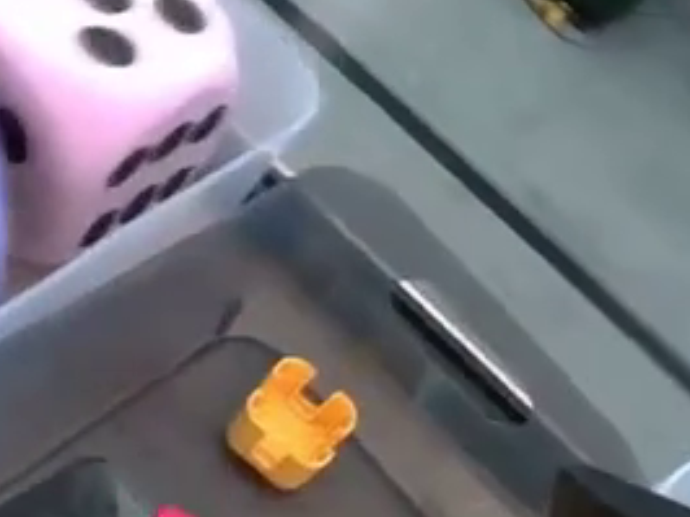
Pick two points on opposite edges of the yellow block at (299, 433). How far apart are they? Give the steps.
Physical size ≈ 3.4 cm
Endpoints: (252, 392), (333, 462)
Size in pixels = √((333 - 252)² + (462 - 392)²) = 107 px
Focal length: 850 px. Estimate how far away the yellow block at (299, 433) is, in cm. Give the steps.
Distance = focal length · physical size / size in pixels = 850 · 3.4 / 107 = 27.0 cm
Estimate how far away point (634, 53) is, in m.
2.558
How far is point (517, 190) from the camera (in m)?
1.959
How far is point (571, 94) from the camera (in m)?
2.286
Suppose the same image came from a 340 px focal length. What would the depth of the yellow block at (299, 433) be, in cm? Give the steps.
Distance = focal length · physical size / size in pixels = 340 · 3.4 / 107 = 10.8 cm
